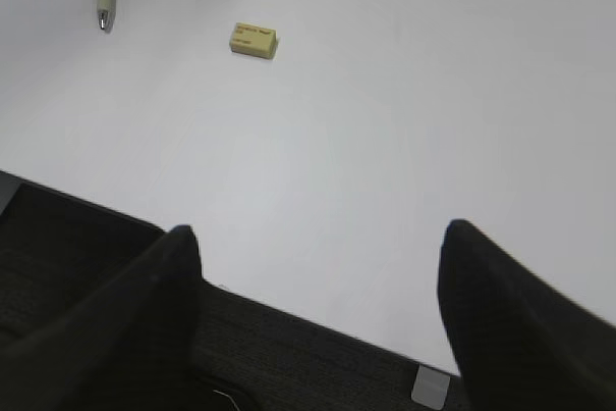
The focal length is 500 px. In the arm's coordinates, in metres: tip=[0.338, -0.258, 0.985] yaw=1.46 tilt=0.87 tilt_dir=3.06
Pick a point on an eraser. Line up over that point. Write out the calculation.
Eraser: at (249, 40)
Going straight down, the gripper lands at: (337, 378)
Error right in the picture ≈ -0.057 m
Error up in the picture ≈ 0.216 m
Picture right, in the arm's axes = (cos(yaw), sin(yaw)) = (cos(1.46), sin(1.46)) = (0.111, 0.994)
Picture up, in the arm's axes = (-sin(yaw), cos(yaw)) = (-0.994, 0.111)
Move = error right × picture right + error up × picture up = -0.057 × (0.111, 0.994) + 0.216 × (-0.994, 0.111) = (-0.221, -0.033) m
Goal = tip + move = (0.338, -0.258) + (-0.221, -0.033) = (0.117, -0.291) m
Distance to move = √((-0.221)² + (-0.033)²) = 0.223 m
Already lined up (within 0.02 m)? 0.223 ≥ 0.02, so no
